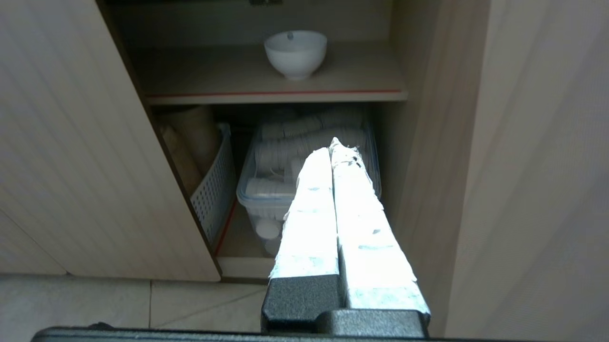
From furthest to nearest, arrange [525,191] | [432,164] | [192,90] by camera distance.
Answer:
1. [192,90]
2. [432,164]
3. [525,191]

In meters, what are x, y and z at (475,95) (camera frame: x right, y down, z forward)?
(0.161, -0.072, 0.286)

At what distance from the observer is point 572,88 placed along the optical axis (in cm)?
18.0

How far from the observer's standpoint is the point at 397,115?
576 millimetres

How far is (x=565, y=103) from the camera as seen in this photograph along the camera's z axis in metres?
0.185

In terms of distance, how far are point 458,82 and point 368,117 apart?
0.524 m

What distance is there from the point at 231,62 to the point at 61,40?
12.67 inches

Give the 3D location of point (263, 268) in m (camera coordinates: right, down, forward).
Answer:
(-0.103, 0.235, 0.750)

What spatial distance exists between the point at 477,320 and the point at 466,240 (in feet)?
0.262

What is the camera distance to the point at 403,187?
20.69 inches

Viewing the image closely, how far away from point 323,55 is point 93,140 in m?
0.408

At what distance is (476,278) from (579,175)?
162 millimetres

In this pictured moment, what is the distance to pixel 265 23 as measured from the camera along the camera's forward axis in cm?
70.8

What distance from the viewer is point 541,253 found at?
0.213 meters

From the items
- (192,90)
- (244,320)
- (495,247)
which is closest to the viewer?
(495,247)

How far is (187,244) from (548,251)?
629 mm

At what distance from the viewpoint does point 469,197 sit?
30.7 centimetres

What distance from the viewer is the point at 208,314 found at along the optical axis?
0.757 meters

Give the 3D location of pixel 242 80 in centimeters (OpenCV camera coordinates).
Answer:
(-12.0, -17.8, 59.1)

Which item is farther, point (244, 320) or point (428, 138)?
point (244, 320)

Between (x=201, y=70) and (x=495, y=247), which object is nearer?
(x=495, y=247)

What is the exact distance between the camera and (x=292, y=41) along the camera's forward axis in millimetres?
604
